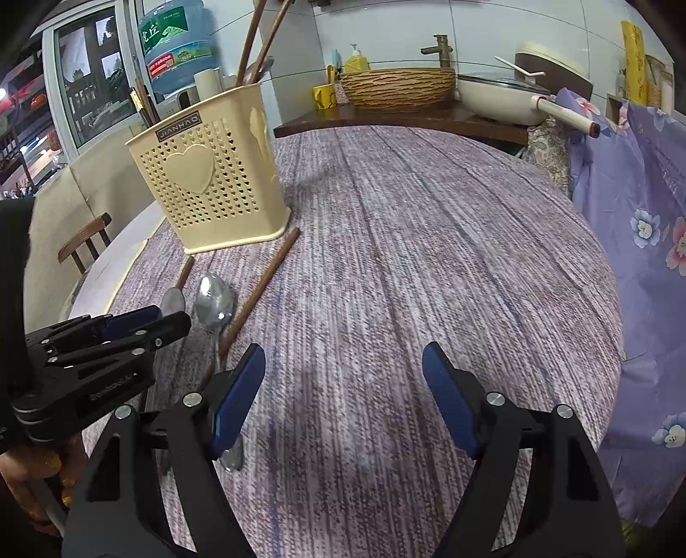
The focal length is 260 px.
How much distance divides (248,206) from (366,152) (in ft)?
0.863

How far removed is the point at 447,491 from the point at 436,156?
1.373 ft

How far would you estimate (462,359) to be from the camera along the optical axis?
142 millimetres

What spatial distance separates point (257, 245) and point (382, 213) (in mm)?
132

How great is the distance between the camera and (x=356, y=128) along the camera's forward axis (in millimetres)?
551

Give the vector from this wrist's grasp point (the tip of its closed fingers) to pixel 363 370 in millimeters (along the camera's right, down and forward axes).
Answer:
(10, 19, 21)

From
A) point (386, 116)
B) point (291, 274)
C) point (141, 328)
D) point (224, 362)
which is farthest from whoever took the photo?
point (386, 116)

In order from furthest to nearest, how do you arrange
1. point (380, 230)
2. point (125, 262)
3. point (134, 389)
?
point (125, 262) → point (380, 230) → point (134, 389)

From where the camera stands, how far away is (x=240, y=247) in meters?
0.264

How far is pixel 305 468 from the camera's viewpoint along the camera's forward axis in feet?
0.365

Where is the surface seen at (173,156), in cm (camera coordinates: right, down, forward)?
(-15.7, -11.1, 18.8)

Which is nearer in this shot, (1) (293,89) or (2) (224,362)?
(2) (224,362)

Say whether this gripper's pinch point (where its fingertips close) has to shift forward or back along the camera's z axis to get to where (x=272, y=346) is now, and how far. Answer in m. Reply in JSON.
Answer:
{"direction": "forward", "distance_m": 0.042}

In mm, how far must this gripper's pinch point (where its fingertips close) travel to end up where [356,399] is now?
34

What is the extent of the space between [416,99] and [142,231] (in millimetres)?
744

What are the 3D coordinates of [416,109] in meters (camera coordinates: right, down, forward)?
(0.210, -0.485, 0.633)

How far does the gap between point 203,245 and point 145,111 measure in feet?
0.602

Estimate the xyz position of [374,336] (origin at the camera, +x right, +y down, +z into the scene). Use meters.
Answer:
(0.020, 0.038, 0.166)

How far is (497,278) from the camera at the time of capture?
18.1 centimetres

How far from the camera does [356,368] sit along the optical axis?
15.2cm

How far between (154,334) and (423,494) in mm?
171

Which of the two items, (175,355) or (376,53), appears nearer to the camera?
(175,355)

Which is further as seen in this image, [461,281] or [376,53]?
[376,53]

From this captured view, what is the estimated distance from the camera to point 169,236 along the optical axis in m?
0.319

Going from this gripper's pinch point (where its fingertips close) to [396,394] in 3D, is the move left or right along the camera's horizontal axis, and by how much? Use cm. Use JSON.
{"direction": "right", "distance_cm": 2.8}

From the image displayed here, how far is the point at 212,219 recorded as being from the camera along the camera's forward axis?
0.804 feet

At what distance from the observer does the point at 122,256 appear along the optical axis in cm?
31.9
